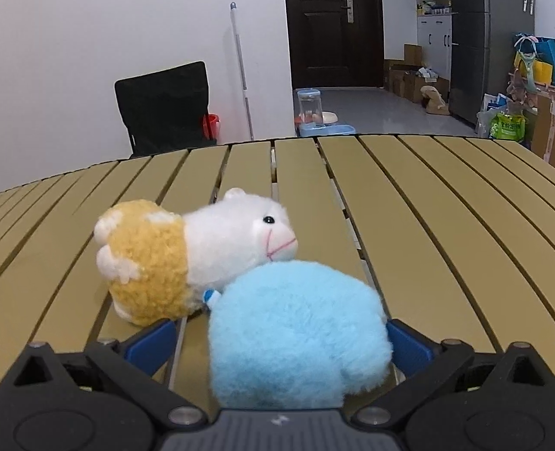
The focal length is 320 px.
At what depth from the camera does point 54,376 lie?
0.060m

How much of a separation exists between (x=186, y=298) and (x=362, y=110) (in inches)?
111.50

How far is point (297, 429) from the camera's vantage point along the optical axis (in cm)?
5.0

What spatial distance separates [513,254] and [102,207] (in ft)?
1.327

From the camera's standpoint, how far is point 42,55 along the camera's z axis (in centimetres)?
125.7

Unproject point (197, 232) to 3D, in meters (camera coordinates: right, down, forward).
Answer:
(-0.041, 0.003, 0.164)

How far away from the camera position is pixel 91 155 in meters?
1.617

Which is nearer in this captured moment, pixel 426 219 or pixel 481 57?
pixel 426 219

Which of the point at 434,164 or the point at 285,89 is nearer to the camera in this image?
the point at 434,164

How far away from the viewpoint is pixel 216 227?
168mm

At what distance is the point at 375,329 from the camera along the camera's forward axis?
0.118 m

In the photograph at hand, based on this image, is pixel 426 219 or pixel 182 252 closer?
pixel 182 252

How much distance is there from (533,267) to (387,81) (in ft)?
12.544

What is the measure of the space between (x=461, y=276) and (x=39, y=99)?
82.44 inches

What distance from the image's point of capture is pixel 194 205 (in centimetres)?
30.0

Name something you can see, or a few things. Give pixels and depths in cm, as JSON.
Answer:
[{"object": "round plush", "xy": [298, 332], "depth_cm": 11.2}, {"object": "slatted table", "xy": [475, 237], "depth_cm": 22.2}, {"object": "sheep toy", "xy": [194, 258], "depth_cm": 15.6}, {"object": "door", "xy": [332, 13], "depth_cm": 308.4}, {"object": "fridge", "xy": [487, 21], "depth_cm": 158.7}]

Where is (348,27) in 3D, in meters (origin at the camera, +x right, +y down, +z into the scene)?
(0.808, -2.327, 3.174)

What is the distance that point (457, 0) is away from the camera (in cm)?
184.3
